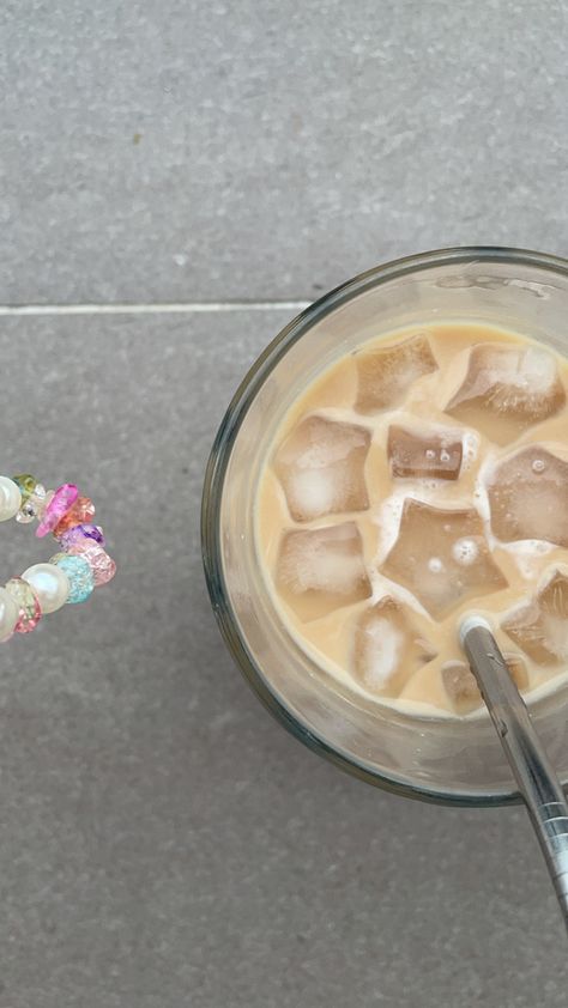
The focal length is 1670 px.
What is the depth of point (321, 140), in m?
0.291
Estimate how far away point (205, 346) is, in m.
0.288
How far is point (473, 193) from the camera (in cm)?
29.0
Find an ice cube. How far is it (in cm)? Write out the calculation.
Position in the image: (442, 557)
Opposite edges: (402, 518), (487, 594)
Size in the image = sqrt((487 - 402)^2 + (594 - 518)^2) = 114 px
True size ≈ 1.8 cm
Depth = focal length * true size / size in the image = 1670 * 1.8 / 114 = 26.4 cm
